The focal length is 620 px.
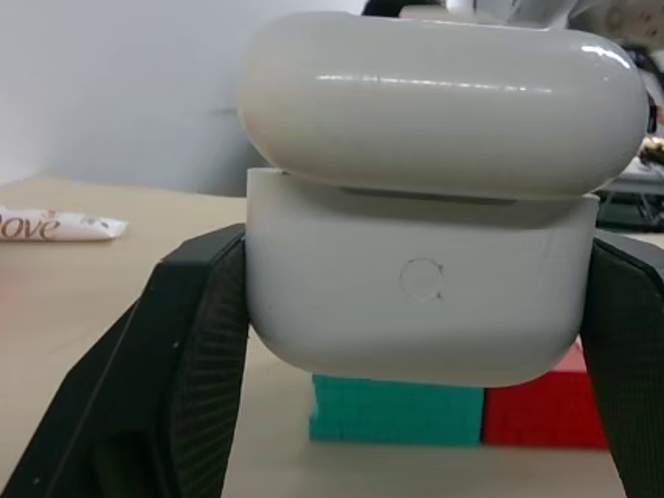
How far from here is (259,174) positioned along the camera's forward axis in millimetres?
90

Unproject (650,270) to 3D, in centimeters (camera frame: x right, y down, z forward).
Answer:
(4.1, 0.3, 7.6)

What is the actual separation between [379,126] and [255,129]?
17mm

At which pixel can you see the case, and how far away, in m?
(427, 205), 0.084 m

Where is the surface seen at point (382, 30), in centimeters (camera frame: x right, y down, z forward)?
(0.6, -2.9, 7.7)

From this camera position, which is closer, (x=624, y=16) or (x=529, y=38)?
(x=529, y=38)

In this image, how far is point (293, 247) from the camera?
88mm

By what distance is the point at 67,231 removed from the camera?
0.538m

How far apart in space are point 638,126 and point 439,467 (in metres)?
0.200

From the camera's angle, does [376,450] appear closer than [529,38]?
No

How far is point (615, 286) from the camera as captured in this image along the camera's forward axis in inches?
3.27

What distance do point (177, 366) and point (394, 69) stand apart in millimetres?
43

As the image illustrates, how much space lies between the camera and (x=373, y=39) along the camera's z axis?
0.076 m

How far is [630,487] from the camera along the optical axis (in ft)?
0.253

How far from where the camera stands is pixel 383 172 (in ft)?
0.256

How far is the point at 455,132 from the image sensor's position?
7.4cm

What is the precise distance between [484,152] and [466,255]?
0.054 feet
